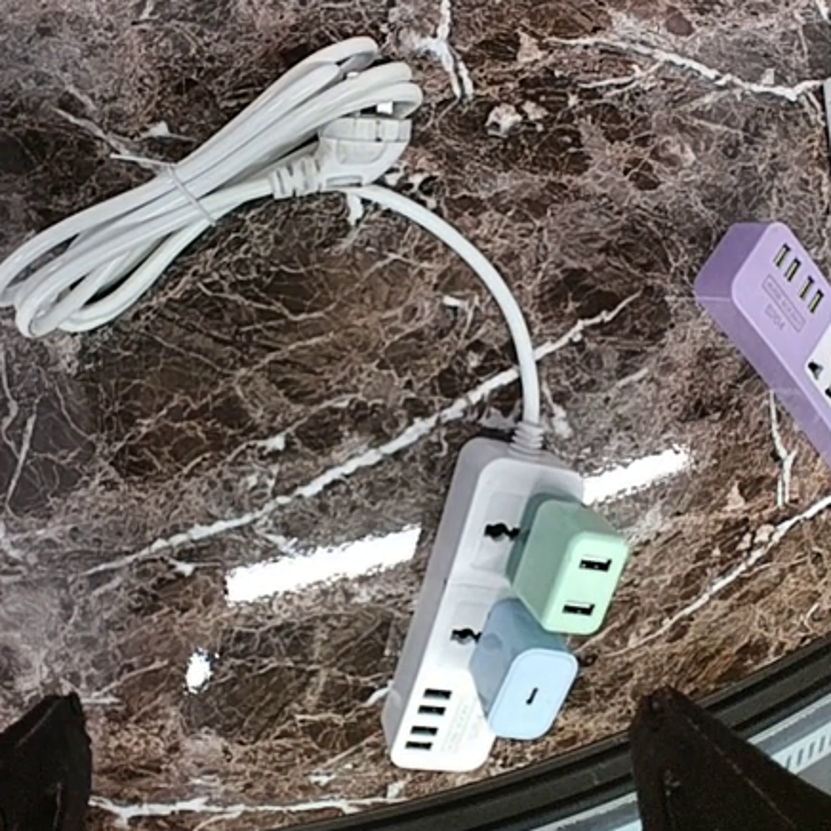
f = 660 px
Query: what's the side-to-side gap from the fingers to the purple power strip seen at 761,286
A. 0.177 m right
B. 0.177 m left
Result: A
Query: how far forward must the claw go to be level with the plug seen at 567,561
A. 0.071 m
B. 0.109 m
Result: B
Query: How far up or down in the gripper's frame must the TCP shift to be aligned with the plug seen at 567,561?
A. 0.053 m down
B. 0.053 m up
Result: A
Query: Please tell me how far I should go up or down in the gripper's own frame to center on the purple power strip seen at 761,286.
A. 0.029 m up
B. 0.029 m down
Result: A
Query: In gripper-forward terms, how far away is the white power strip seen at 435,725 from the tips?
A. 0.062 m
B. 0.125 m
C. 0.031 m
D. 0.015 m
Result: B
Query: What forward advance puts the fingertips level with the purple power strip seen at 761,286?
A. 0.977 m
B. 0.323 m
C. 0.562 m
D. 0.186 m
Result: D
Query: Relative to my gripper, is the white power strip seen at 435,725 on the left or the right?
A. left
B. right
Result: B
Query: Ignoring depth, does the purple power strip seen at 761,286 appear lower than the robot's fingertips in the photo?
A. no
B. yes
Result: A
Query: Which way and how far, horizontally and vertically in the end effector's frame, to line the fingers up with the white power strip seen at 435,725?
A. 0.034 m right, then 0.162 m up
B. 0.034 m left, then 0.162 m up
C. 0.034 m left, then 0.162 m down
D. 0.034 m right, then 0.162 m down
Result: D
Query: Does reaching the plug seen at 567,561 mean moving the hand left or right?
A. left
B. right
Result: B
